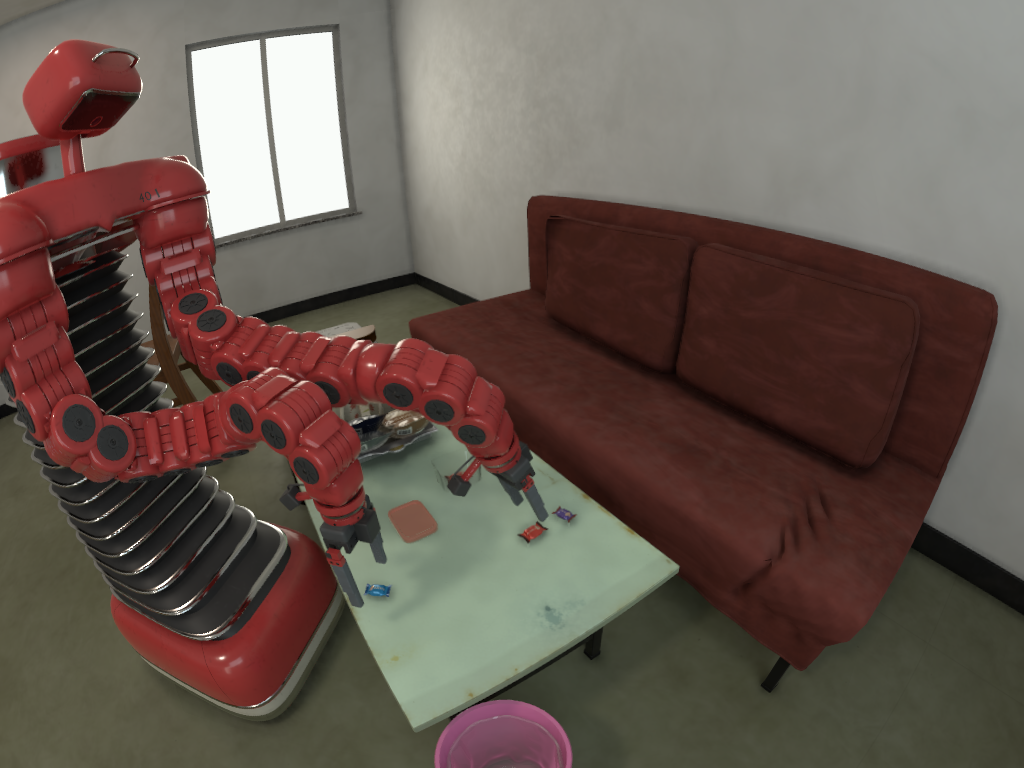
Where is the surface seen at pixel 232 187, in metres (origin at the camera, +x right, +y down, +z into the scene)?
(-1.924, -1.353, 2.773)

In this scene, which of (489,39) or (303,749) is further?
(489,39)

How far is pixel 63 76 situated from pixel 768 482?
1.396 meters

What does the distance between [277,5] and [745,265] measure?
3.393 metres

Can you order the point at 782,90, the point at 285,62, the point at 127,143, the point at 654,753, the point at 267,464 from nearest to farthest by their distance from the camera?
1. the point at 654,753
2. the point at 782,90
3. the point at 267,464
4. the point at 127,143
5. the point at 285,62

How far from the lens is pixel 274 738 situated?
75.1 centimetres

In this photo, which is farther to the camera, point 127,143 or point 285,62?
point 285,62

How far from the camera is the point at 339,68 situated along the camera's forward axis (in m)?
2.812

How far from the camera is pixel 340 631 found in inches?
40.43

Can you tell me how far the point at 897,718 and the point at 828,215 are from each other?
4.121 ft

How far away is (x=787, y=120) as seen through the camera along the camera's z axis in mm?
1056

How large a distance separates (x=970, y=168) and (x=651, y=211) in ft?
3.283

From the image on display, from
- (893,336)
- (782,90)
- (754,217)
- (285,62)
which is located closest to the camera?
(893,336)

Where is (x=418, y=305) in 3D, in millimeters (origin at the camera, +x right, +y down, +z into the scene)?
(-637, -535, 3240)

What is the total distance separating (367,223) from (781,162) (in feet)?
9.671

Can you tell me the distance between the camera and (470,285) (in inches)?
117.22

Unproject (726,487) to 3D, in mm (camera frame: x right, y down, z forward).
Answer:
(434, 209, 903)

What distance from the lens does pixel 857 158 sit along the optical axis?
3.051ft

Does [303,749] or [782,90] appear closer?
[303,749]

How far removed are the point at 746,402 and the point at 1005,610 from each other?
1056mm

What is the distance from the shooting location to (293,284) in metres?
3.222

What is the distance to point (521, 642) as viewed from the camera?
0.648 meters

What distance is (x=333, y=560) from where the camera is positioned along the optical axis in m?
0.577
